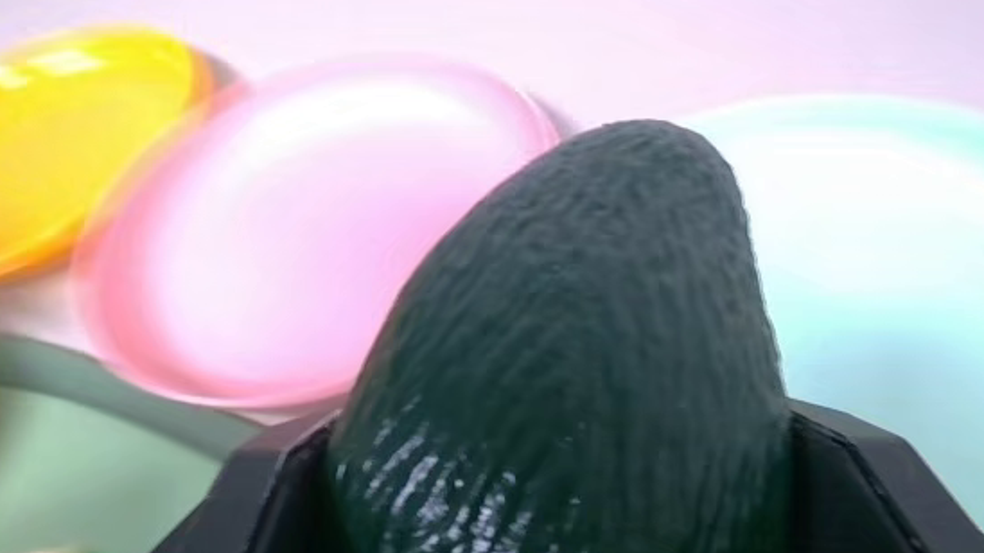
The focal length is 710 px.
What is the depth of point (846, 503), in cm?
7.3
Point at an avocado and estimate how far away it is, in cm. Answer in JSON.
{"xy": [555, 469], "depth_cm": 6.8}
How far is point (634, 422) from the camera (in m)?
0.070
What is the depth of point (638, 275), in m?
0.078
